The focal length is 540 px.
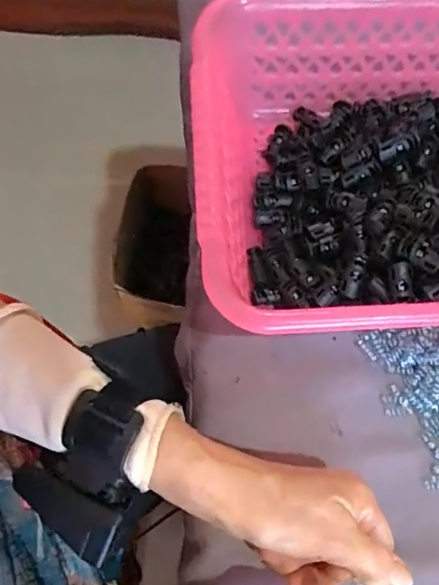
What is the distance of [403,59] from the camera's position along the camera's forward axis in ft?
1.300

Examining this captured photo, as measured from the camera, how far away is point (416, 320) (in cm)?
28.5

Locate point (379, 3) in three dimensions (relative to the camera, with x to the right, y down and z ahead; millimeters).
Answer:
(101, -172, 365)

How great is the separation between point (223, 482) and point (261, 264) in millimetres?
160

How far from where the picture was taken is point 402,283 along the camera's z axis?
1.030 feet

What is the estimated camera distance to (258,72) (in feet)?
1.304

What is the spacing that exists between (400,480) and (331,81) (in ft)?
0.913

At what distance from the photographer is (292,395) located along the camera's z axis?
33.8cm

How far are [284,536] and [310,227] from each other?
0.205 m

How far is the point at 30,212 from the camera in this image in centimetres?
131.6

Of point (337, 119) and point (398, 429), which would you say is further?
point (337, 119)

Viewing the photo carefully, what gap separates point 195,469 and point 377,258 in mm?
168

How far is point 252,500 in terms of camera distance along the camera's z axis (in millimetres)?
241

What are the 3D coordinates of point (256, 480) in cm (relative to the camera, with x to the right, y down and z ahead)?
(1.9, 9.2, 24.6)

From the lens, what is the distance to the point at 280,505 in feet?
0.791

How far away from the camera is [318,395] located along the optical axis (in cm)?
33.7

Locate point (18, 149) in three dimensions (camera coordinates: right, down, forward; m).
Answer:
(-0.425, -0.284, 1.258)

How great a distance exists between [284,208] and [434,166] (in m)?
0.101

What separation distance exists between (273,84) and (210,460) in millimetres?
276
